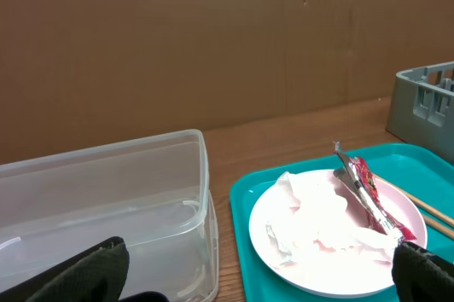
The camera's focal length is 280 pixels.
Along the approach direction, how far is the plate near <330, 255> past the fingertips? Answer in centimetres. 13.4 centimetres
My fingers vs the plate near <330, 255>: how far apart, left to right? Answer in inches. right: 2.7 inches
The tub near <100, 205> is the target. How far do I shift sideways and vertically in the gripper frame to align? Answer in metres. left: 0.222 metres / down: 0.156 metres
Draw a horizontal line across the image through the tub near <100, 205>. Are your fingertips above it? no
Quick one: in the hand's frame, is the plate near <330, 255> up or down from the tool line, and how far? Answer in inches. down: 5.5 inches
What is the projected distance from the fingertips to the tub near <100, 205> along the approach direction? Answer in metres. 0.236 metres
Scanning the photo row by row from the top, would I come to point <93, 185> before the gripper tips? yes
